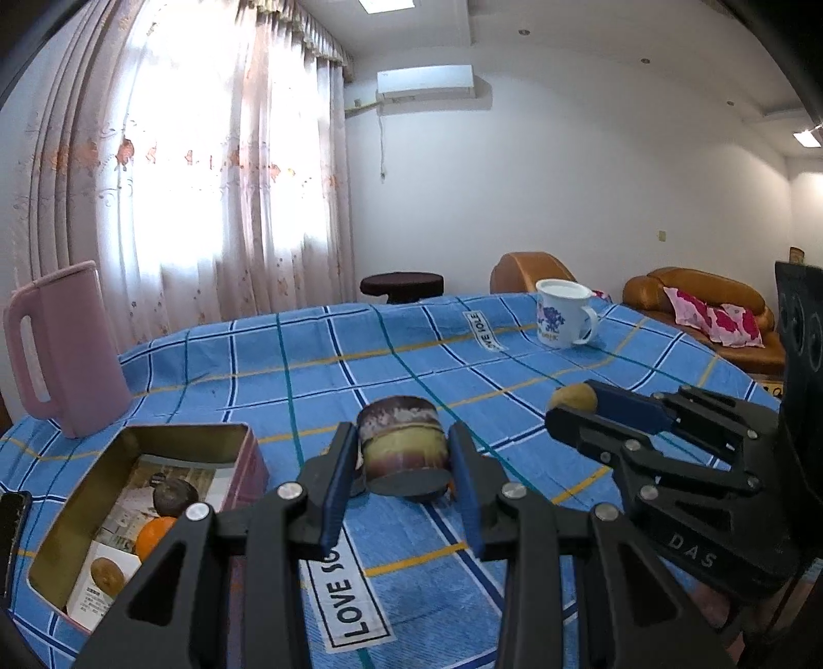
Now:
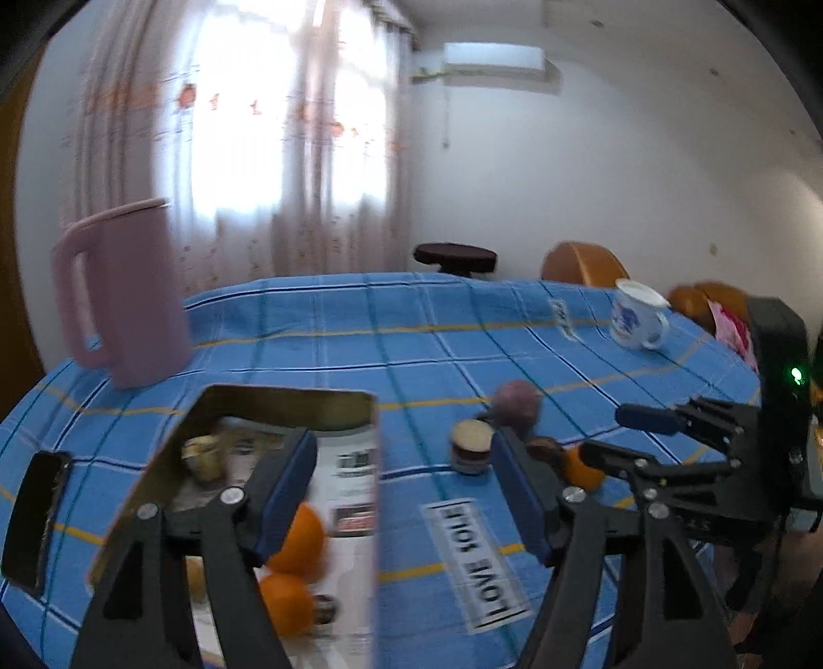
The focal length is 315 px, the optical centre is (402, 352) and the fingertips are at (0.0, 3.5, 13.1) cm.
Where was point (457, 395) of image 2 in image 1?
[348, 420]
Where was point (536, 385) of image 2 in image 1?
[437, 401]
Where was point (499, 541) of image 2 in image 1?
[364, 562]
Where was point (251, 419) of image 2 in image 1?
[163, 455]
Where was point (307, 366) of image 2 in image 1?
[220, 406]
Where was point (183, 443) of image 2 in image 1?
[101, 479]
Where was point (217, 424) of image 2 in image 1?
[138, 462]
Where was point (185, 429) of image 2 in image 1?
[101, 467]
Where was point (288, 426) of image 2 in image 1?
[190, 460]
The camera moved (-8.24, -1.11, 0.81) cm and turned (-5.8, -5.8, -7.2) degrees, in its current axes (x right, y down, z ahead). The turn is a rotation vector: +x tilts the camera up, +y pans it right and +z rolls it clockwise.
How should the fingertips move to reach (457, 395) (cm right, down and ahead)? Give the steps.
Same point in image 1: (348, 420)
Lens distortion: small
Without the rotation = (348, 420) rotated by (5.8, 5.8, 7.2) degrees = (375, 382)
Shift in x = 375 - 457 = -82 px
Pixels from centre = 375 - 402 = -27 px
Depth = (focal length * move right - pixels from centre * move ahead) / shift = (315 * (-8.24) - (-27) * 0.81) / (-82) = (-2595.6 - (-21.87)) / (-82) = -2573.73 / (-82) = 31.4 cm
Right of the camera = (x - centre x) * depth / focal length = (457 - 402) * 31.4 / 315 = 5.5 cm
Down from the camera = (y - centre y) * depth / focal length = (395 - 352) * 31.4 / 315 = 4.3 cm
From the fingertips = (right, down, depth) - fingertips = (5.5, 4.3, 31.4) - (0.0, 3.5, 13.1) = (5.5, 0.8, 18.3) cm
Between the fingers? no
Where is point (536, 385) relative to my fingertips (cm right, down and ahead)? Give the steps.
Same point in image 1: (437, 401)
Lens distortion: too large to triangulate
Estimated depth ~ 33.3 cm
Right of the camera ~ 15.1 cm
Down from the camera ~ 3.8 cm
From the fingertips = (right, down, depth) - fingertips = (15.1, 3.8, 33.3) - (0.0, 3.5, 13.1) = (15.1, 0.3, 20.2) cm
Between the fingers? no
